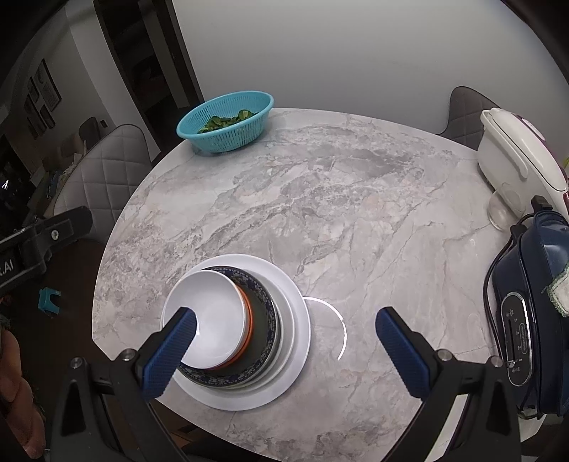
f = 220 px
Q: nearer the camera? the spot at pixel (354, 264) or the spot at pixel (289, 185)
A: spot at pixel (354, 264)
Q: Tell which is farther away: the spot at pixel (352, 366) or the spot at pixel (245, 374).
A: spot at pixel (352, 366)
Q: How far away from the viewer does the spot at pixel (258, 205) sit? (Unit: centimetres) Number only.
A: 39.0
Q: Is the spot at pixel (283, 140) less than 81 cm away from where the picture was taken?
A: Yep.
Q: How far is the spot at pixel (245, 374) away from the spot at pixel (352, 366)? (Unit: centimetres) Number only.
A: 13.8
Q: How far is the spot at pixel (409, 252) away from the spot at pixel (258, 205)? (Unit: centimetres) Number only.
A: 27.5
